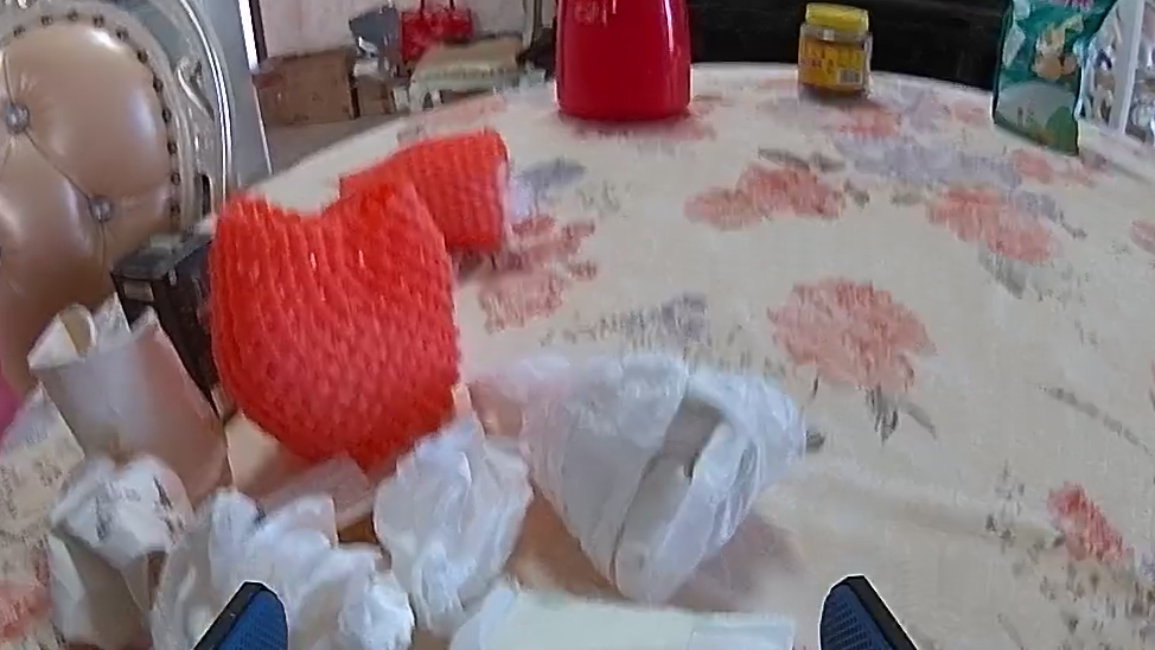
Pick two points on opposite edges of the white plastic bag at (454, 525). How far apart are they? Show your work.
Actual span ≈ 4.3 cm
Endpoints: (393, 476), (504, 565)
Apparent span = √((504 − 393)² + (565 − 476)²) = 142 px
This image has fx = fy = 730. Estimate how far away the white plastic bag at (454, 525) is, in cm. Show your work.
Distance = focal length × actual span ÷ apparent span = 730 × 4.3 ÷ 142 = 22.1 cm
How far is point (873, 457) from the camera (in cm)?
28.0
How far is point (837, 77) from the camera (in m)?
0.73
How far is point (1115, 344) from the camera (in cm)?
34.2
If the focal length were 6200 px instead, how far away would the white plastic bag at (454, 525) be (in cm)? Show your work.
Distance = focal length × actual span ÷ apparent span = 6200 × 4.3 ÷ 142 = 187.7 cm
